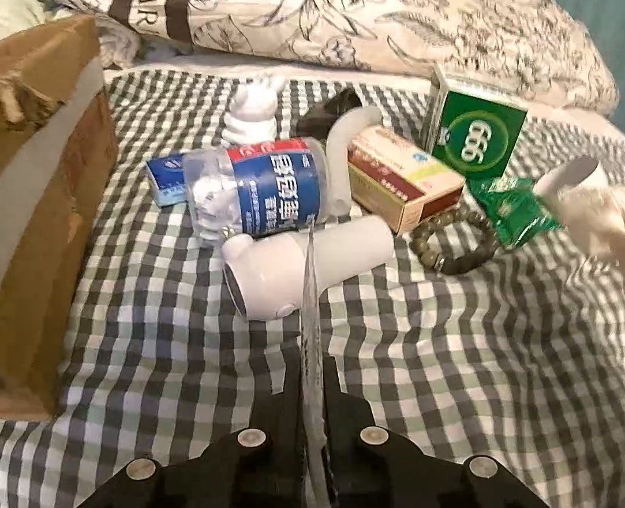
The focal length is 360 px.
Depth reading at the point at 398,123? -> 0.377 meters.
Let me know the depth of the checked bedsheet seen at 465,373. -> 0.178 meters.
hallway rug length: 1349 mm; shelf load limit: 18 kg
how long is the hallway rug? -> 1349 mm
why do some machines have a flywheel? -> a flywheel stores spinning energy so the machine runs more smoothly.
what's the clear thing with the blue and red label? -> a plastic bottle
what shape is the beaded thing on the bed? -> a round ring
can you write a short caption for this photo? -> a robot gripper faces a jumble of small household items on a checked bed cover.
